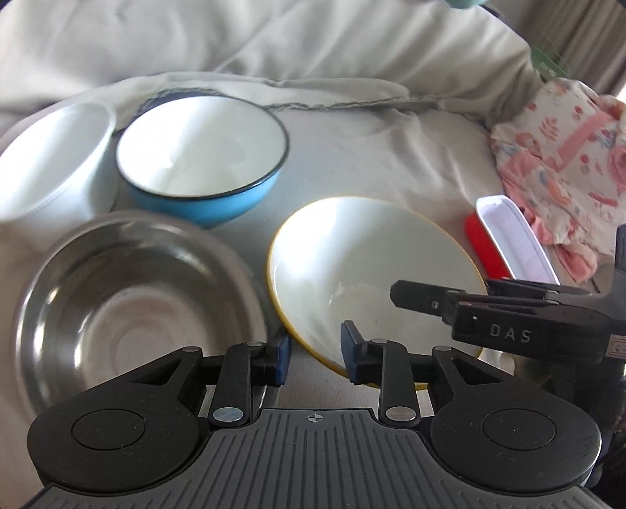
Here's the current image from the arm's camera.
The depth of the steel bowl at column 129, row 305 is 7 inches.
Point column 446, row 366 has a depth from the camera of 3 inches.
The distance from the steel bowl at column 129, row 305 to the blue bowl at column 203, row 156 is 6 inches.
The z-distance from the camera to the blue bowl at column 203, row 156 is 10 inches.
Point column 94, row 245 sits 6 inches from the camera.
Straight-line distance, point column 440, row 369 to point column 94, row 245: 8 inches.
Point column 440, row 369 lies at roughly 3 inches from the camera.
